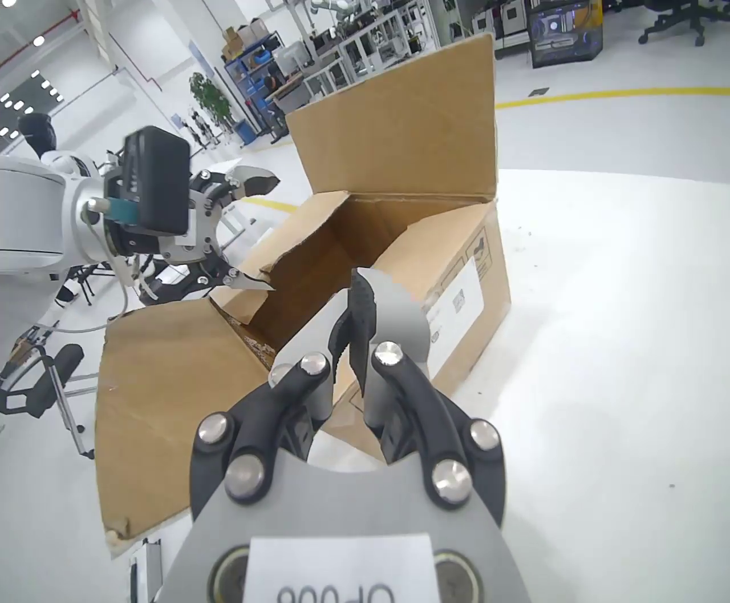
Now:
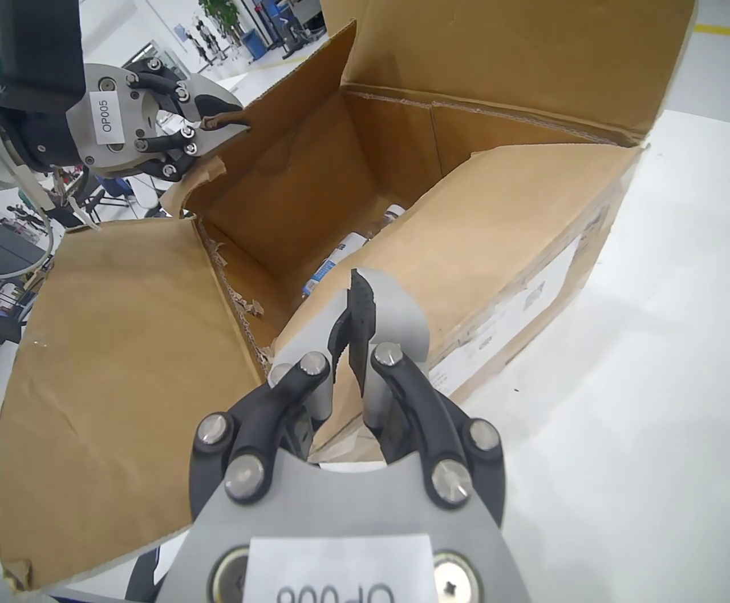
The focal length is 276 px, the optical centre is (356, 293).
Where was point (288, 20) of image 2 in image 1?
[274, 112]
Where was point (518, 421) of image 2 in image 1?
[483, 416]
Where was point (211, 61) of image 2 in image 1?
[205, 146]
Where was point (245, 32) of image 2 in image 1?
[236, 121]
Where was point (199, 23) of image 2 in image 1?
[195, 113]
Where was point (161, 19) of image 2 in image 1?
[159, 109]
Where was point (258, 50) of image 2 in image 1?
[248, 136]
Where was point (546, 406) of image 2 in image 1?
[503, 401]
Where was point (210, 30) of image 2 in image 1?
[205, 120]
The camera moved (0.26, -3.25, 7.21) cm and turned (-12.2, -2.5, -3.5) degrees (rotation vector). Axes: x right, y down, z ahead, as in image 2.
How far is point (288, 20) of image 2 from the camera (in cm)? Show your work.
In image 1: (274, 112)
Lens distortion: too large to triangulate
Depth by eye ≈ 404.6 cm
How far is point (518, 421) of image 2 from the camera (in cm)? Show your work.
In image 1: (483, 416)
Lens distortion: small
Corrected for the turn = (483, 416) rotated by (12.2, 2.5, 3.5) degrees = (483, 360)
Shift in y = 360 − 421 = -61 px
Pixels from centre = 360 − 293 = 67 px
Depth = (focal length × move down − pixels from centre × move ahead) ÷ shift = (276 × (-3.25) − 67 × 7.21) ÷ (-61) = (-897 − 483.07) ÷ (-61) = -1380.07 ÷ (-61) = 22.6 cm
